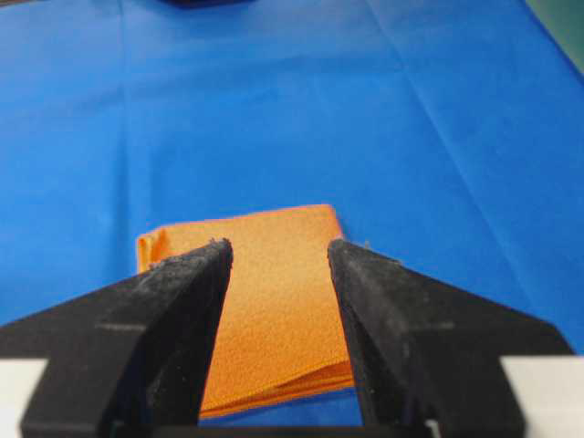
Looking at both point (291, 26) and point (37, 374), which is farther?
point (291, 26)

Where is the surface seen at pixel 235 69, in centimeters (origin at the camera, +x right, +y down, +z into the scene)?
(-5.3, -16.0, 60.2)

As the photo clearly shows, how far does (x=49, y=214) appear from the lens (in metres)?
0.476

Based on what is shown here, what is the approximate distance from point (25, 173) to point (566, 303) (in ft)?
1.440

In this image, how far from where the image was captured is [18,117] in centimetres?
56.6

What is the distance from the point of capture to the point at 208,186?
0.488 m

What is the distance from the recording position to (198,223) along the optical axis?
441mm

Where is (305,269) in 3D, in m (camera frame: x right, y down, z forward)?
(0.012, 0.029, 0.410)

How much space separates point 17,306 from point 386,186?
0.290m

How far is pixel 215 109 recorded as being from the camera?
558 mm

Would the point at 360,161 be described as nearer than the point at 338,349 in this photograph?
No

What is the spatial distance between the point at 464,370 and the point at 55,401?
2.10 inches

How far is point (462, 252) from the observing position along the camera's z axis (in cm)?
43.0

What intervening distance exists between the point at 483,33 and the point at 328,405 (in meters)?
0.449

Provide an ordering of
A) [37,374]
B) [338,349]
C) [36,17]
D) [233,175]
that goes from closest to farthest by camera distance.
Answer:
[37,374]
[338,349]
[233,175]
[36,17]

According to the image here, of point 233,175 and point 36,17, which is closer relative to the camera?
point 233,175

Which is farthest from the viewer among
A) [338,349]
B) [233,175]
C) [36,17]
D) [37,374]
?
[36,17]

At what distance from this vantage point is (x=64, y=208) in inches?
18.89

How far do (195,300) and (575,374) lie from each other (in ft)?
0.239

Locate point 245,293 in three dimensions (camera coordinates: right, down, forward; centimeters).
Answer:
(-2.9, 4.4, 40.1)

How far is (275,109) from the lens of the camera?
555mm

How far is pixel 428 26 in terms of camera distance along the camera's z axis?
2.104 ft

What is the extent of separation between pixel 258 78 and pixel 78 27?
23.8cm
